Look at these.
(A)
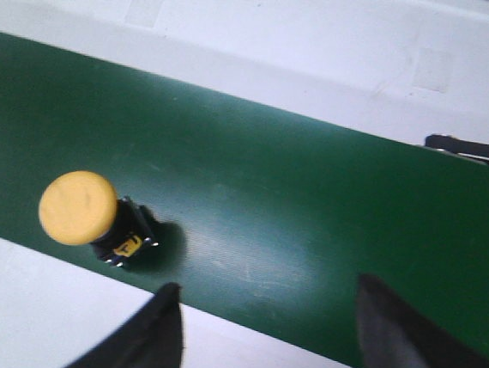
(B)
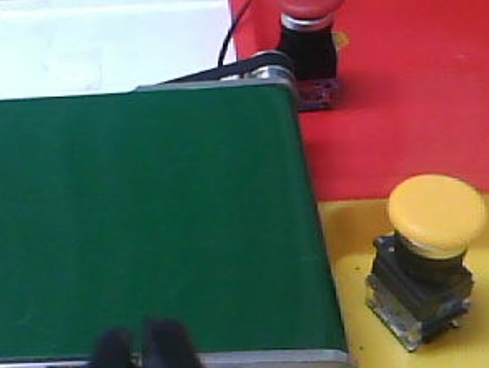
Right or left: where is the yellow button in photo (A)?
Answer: left
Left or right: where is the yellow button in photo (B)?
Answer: right
